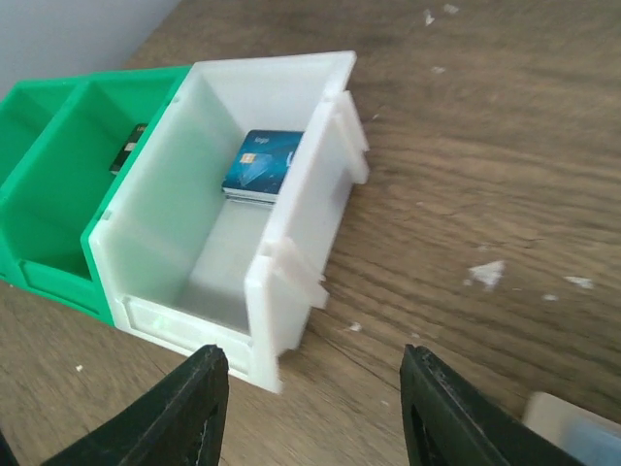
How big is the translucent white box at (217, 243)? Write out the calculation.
Physical span ~ 18.5 cm
Edge pixels: (174, 350), (295, 56)
Span in pixels = sqrt((295 - 174)**2 + (350 - 56)**2) = 318 px
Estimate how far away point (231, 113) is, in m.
0.281
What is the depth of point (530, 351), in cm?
18.1
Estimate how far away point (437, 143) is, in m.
0.256
